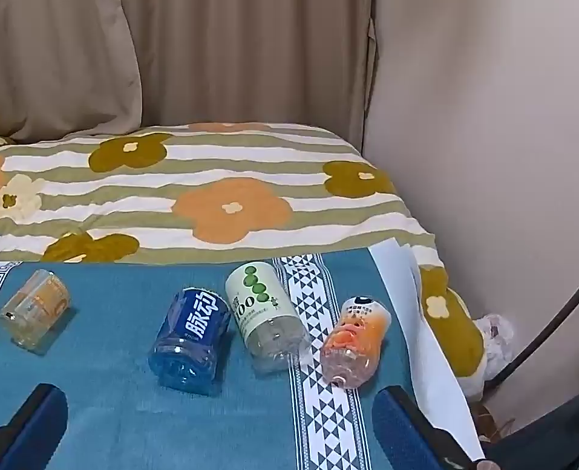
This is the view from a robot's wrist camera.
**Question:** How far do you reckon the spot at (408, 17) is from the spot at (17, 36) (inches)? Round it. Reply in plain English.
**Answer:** Between the spot at (408, 17) and the spot at (17, 36), the distance is 54 in.

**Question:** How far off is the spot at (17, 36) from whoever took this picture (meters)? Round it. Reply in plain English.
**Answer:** Seen from the camera, the spot at (17, 36) lies at a depth of 1.01 m.

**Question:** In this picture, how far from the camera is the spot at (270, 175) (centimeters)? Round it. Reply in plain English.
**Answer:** The spot at (270, 175) appears at a camera distance of 104 cm.

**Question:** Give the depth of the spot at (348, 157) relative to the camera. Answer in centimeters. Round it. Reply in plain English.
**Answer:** Relative to the camera, the spot at (348, 157) sits at a depth of 121 cm.

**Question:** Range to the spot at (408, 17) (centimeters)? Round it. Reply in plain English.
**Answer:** The estimated depth of the spot at (408, 17) from the camera is 104 cm.

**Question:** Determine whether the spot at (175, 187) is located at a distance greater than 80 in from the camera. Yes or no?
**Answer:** No.

